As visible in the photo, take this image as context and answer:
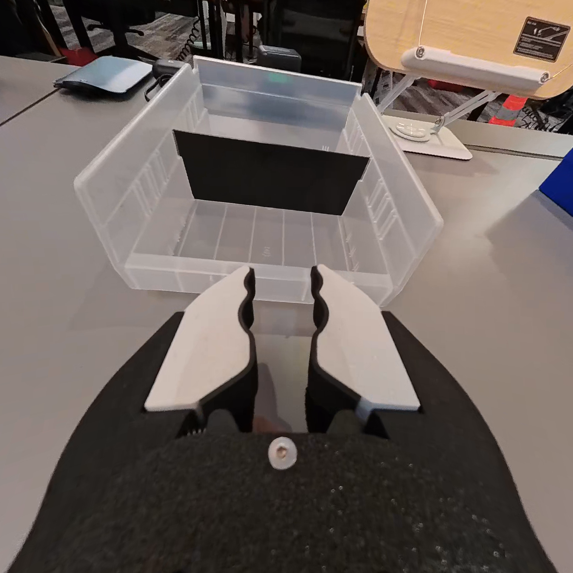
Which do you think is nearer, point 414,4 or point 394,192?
point 394,192

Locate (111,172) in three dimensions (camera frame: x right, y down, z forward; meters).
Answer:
(-0.109, -0.071, 0.150)

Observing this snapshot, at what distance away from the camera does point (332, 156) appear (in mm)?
241

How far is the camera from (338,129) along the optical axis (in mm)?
347

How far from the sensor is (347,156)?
9.43 inches

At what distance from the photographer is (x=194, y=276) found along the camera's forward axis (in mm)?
169

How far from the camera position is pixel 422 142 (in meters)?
0.48

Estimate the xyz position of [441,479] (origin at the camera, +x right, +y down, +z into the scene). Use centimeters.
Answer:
(2.9, 3.7, 4.6)

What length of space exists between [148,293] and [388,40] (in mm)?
450

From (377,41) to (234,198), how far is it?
0.30 m

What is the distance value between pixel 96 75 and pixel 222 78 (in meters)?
0.32

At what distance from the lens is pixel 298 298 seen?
0.609 feet

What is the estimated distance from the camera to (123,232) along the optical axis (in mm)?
162

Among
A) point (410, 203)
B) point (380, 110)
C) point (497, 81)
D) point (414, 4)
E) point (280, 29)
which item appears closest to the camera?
point (410, 203)

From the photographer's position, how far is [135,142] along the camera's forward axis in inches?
6.82

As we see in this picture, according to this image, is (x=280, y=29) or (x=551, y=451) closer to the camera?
(x=551, y=451)

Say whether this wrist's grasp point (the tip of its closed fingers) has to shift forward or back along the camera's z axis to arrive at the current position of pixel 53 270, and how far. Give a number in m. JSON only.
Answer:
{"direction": "forward", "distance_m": 0.068}

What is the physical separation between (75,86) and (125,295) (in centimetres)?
49.0

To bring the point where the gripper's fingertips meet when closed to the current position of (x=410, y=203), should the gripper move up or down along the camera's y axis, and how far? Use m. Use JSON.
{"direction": "up", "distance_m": 0.050}

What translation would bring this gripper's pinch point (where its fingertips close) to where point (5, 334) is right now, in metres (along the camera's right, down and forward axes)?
(-0.204, 0.045, 0.033)

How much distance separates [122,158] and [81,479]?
18.0cm

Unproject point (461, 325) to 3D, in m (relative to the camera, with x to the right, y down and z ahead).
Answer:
(0.168, 0.037, 0.232)

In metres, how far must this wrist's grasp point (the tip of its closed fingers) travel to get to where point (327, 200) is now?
0.18

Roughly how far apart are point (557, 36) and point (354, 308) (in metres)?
0.57

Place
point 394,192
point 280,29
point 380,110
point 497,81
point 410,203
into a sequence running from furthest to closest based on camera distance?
1. point 280,29
2. point 380,110
3. point 497,81
4. point 394,192
5. point 410,203

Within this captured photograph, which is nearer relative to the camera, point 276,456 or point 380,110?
point 276,456

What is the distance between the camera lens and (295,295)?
0.597 feet
